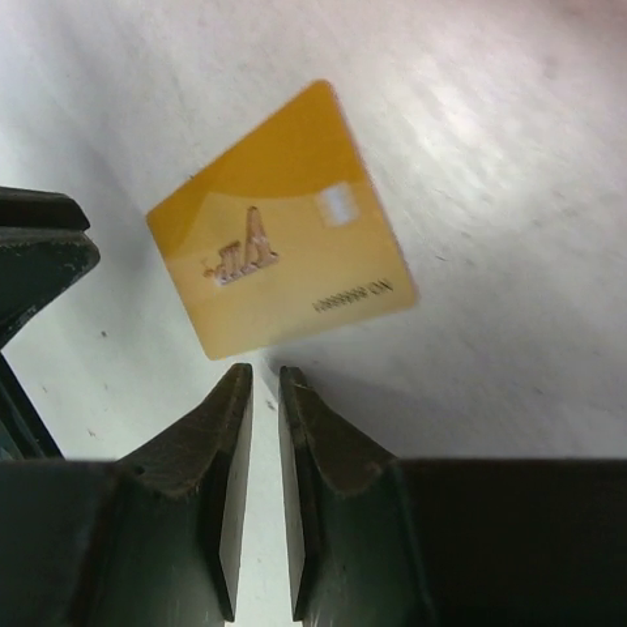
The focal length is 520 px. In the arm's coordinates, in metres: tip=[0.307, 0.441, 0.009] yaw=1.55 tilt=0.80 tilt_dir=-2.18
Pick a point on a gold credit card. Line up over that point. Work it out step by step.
Gold credit card: pixel (276, 242)
Going straight down, the gripper lands at: (276, 369)
Gap right in the picture ≈ 0.000 m
Gap up in the picture ≈ 0.040 m
Picture right, in the arm's axes = (cos(yaw), sin(yaw)) = (cos(1.55), sin(1.55)) = (0.021, 1.000)
Picture up, in the arm's axes = (-sin(yaw), cos(yaw)) = (-1.000, 0.021)
Move = gap right * picture right + gap up * picture up = 0.000 * (0.021, 1.000) + 0.040 * (-1.000, 0.021) = (-0.040, 0.001) m
New position = tip + move = (0.307, 0.441) + (-0.040, 0.001) = (0.267, 0.442) m
Length of the move = sqrt((-0.040)^2 + 0.001^2) = 0.040 m
Lined up to begin with (within 0.02 m)? 0.040 >= 0.02, so no
